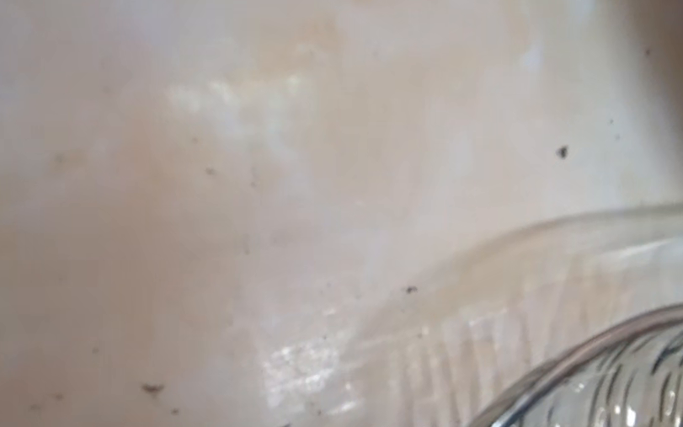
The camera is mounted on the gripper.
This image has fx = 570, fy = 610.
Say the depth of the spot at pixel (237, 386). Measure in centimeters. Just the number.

8.1

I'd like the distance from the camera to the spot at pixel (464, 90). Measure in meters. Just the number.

0.089

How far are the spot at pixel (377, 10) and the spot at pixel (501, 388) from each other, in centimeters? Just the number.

6.3

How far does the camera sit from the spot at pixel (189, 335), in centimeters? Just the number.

7.7

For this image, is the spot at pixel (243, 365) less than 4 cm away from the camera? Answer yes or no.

no

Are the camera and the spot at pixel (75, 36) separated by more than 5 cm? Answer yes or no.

yes

